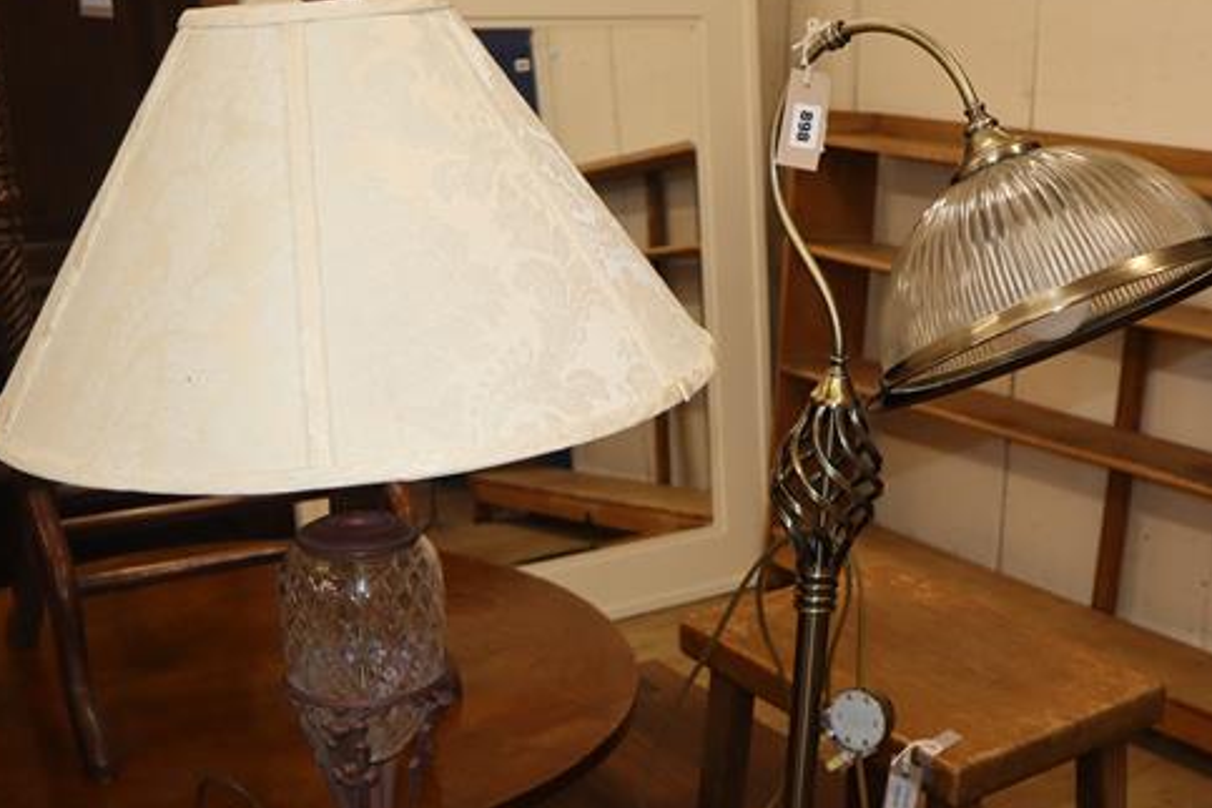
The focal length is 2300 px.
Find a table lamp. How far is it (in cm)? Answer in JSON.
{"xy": [345, 362], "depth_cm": 135.7}
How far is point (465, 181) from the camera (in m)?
1.405
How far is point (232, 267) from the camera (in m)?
1.371
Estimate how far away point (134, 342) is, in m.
1.386
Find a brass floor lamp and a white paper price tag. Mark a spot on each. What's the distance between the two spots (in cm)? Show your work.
Brass floor lamp: at (944, 337), depth ≈ 162.3 cm
White paper price tag: at (804, 119), depth ≈ 175.8 cm
Offset in the image plane ≈ 19.8 cm
Depth offset = 175.8 - 162.3 = 13.5 cm
Distance = sqrt(offset in the image plane^2 + depth offset^2) = sqrt(19.8^2 + 13.5^2) = 24.0 cm
